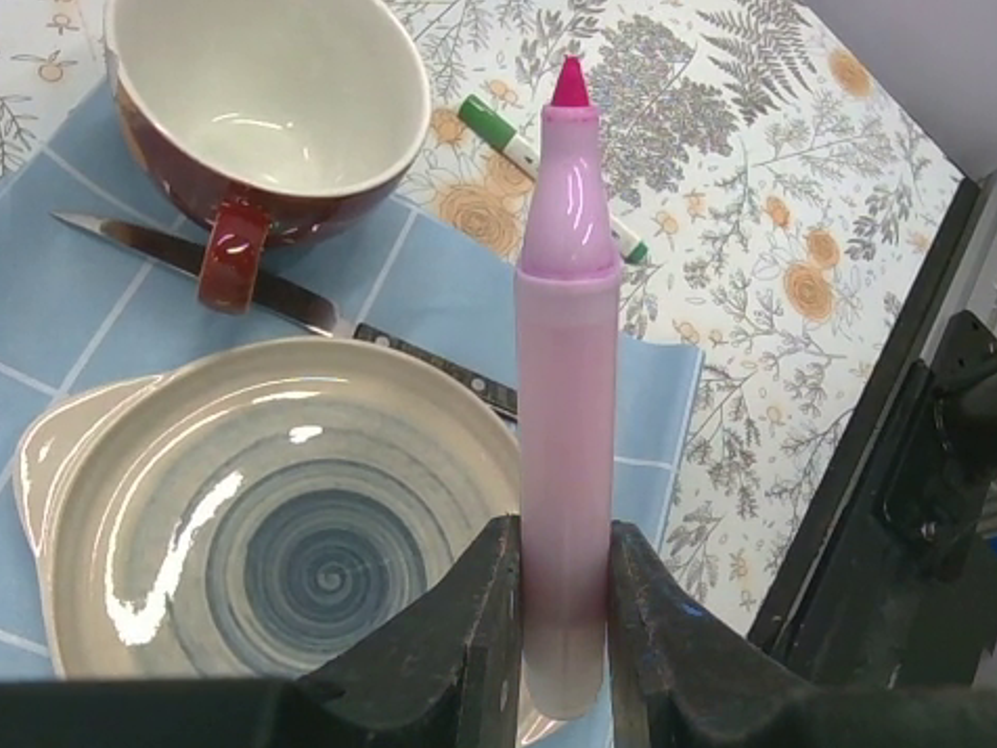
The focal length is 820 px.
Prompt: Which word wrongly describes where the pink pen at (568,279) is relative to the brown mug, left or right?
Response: Left.

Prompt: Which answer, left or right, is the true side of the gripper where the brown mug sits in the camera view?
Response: Left.

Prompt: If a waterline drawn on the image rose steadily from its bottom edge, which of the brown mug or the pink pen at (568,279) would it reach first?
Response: The pink pen.

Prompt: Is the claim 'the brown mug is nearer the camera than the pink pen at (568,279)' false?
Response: Yes.

